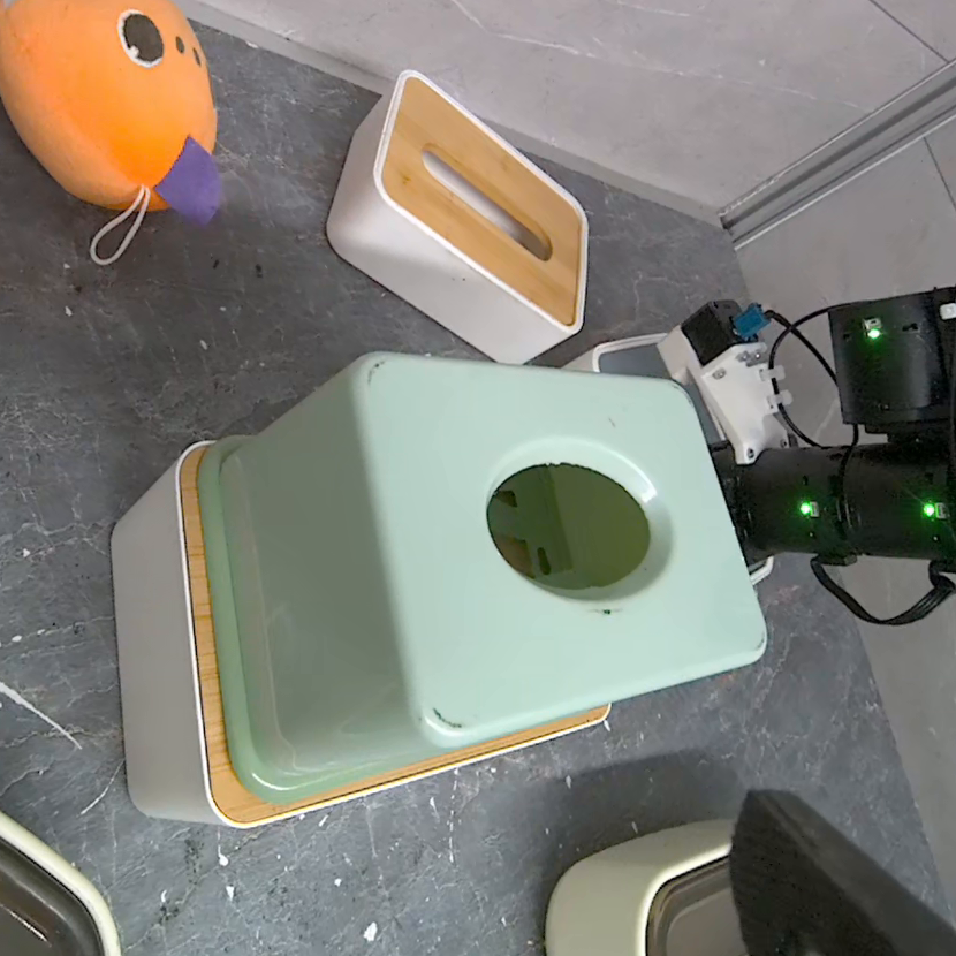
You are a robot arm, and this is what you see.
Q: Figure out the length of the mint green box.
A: 19.6 cm
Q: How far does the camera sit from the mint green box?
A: 22.8 cm
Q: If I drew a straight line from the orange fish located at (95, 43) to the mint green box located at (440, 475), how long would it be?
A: 24.7 cm
